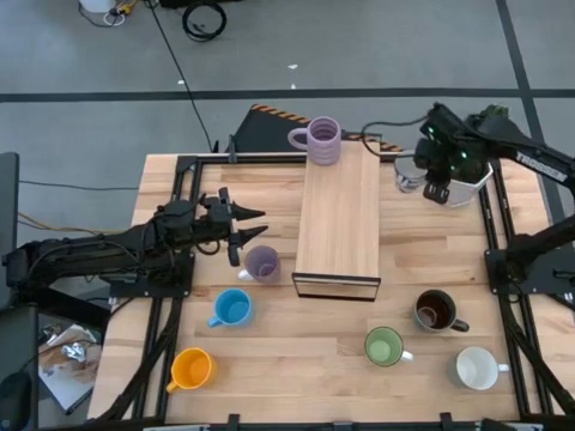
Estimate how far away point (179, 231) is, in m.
0.782
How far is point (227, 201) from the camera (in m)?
0.896
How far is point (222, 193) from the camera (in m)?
0.875
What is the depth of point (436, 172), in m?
0.870
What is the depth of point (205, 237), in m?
0.841
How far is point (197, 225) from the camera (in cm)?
83.5
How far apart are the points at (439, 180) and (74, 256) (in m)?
0.777
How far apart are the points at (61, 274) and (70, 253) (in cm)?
9.6
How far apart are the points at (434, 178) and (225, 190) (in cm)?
47.7
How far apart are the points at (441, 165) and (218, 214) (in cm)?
49.2
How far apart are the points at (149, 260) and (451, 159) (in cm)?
71.9
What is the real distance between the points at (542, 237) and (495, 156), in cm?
24.0
